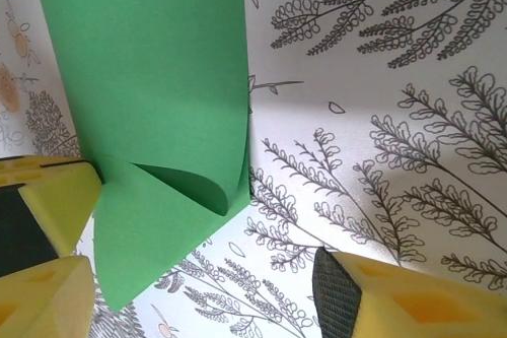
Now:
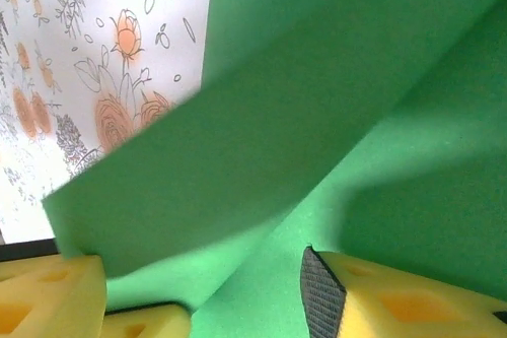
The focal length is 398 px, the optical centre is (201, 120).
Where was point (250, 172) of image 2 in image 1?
moved
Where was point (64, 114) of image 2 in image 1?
[41, 90]
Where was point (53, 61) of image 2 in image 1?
[32, 26]
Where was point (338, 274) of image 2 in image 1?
on the gripper
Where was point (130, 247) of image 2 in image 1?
moved
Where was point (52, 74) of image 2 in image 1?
[28, 42]
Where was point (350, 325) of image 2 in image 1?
on the gripper
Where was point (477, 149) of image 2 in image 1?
out of view
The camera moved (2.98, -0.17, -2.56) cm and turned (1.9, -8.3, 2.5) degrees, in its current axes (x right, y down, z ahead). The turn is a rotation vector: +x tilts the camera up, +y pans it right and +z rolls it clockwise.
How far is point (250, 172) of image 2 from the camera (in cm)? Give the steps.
Same point in image 1: it moved, so can't triangulate
Estimated depth ≈ 8.7 cm
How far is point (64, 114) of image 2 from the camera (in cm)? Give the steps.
Same point in image 1: (41, 90)
Lens distortion: small
Corrected for the turn = (41, 90) rotated by (-1.9, 8.3, -2.5) degrees = (104, 110)
Disparity in x = 104 − 64 = 40 px
Pixels from centre = 104 − 201 = -97 px
Depth = (focal length × move right − pixels from centre × move ahead) / disparity = (398 × 2.98 − (-97) × (-2.56)) / 40 = (1186.04 − 248.32) / 40 = 937.72 / 40 = 23.4 cm
